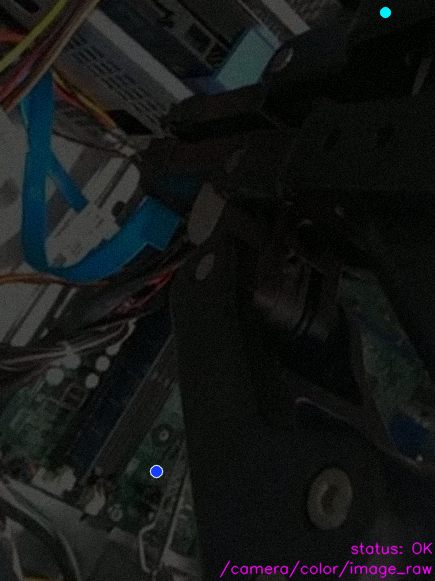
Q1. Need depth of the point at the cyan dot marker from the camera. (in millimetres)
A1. Close to 88 mm.

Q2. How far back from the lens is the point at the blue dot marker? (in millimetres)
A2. It's about 369 mm away.

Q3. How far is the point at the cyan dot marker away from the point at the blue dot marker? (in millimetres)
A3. About 313 mm, straight-line.

